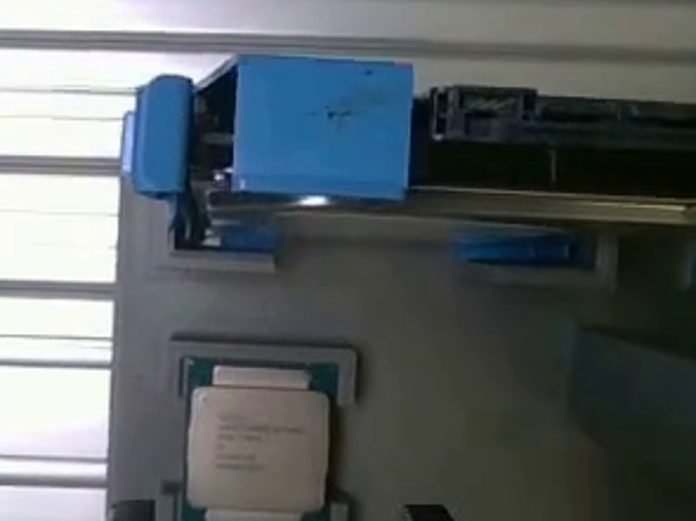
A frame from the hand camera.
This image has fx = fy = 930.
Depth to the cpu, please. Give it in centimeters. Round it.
28

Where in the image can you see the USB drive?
not in the image

